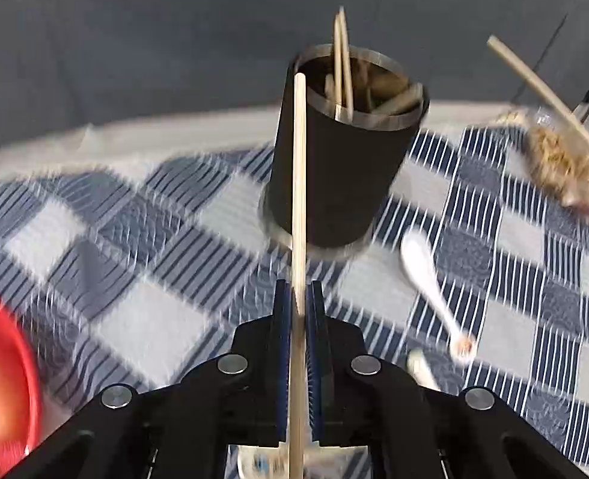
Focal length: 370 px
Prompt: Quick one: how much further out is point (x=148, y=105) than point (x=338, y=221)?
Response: The distance from the camera to point (x=148, y=105) exceeds that to point (x=338, y=221) by 0.084 m.

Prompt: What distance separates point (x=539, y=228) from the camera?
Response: The distance from the camera to point (x=539, y=228) is 0.410 m.

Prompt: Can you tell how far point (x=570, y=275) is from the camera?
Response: The depth of point (x=570, y=275) is 0.374 m.

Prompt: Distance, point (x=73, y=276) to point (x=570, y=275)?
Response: The vector from point (x=73, y=276) to point (x=570, y=275) has a length of 0.554 m.

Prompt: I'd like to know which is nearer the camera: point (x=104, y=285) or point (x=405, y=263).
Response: Between point (x=405, y=263) and point (x=104, y=285), the nearer to the camera turns out to be point (x=104, y=285).

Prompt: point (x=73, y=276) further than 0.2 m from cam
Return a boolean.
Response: true

